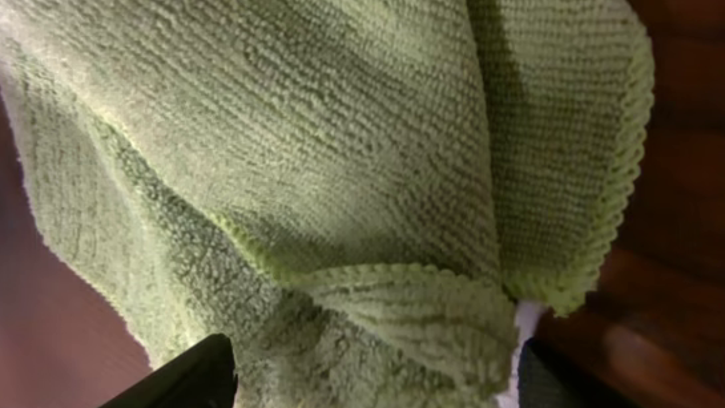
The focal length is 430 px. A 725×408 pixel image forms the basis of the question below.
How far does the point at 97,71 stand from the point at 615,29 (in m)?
0.10

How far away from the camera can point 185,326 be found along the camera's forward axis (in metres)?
0.11

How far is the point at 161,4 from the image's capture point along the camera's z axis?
8.1 cm

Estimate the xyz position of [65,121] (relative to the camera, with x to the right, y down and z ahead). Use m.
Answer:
(-0.093, -0.026, 0.137)

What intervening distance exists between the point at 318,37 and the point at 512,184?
44mm

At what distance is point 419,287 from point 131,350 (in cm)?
16.1

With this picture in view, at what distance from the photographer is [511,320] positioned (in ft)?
0.26

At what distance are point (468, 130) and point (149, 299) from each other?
0.12 metres

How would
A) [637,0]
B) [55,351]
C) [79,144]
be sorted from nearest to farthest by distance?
[637,0] → [79,144] → [55,351]

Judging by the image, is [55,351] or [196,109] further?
[55,351]

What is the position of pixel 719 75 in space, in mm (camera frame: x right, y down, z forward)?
(59, -21, 69)

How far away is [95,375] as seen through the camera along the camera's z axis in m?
0.21

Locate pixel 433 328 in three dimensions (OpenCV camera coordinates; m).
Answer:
(0.012, 0.021, 0.073)

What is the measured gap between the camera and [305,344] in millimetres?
91

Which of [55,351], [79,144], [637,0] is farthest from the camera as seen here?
[55,351]

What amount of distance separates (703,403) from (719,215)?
3.7 cm

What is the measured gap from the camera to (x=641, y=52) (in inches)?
2.75

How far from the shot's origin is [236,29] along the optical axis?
7.8 cm

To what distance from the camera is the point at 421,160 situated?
0.245 ft

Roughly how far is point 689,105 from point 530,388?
60 millimetres

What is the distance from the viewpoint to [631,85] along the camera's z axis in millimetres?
71

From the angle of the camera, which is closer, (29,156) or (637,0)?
(637,0)
